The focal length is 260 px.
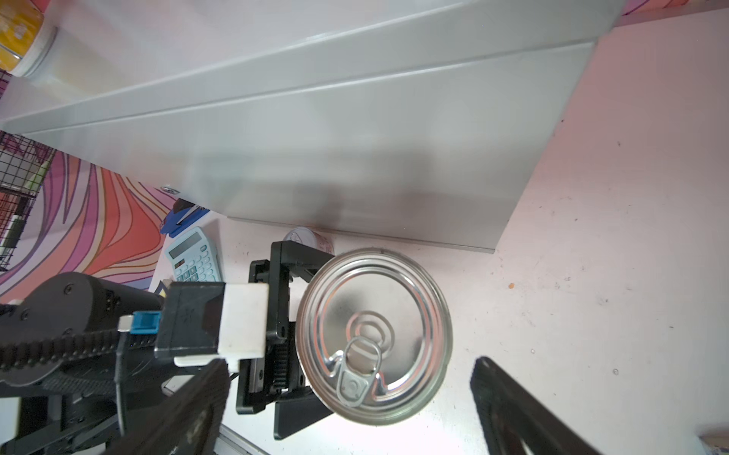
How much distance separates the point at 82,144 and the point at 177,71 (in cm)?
25.4

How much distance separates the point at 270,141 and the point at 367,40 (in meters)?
0.110

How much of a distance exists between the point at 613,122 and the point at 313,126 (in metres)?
0.437

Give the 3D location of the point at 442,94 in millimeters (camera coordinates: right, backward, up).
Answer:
(39, -107, 52)

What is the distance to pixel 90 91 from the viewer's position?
6.99 inches

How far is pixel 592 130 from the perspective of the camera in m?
0.356

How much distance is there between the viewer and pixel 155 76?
14.2 cm

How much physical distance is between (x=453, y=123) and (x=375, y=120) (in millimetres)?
38

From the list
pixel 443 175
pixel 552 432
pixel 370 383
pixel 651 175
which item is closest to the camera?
pixel 552 432

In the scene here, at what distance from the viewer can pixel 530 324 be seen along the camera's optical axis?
32.8cm

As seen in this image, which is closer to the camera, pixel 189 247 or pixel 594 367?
pixel 594 367

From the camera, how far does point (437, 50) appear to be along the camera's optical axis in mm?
89

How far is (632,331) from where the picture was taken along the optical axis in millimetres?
290

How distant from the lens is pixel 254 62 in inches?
4.41

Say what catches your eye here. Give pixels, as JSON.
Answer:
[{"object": "short tin", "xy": [310, 238]}]

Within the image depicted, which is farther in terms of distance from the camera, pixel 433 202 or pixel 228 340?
pixel 433 202

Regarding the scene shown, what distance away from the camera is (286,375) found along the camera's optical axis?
0.173 m

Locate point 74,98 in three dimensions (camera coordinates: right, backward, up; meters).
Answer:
(-0.202, -0.187, 0.089)
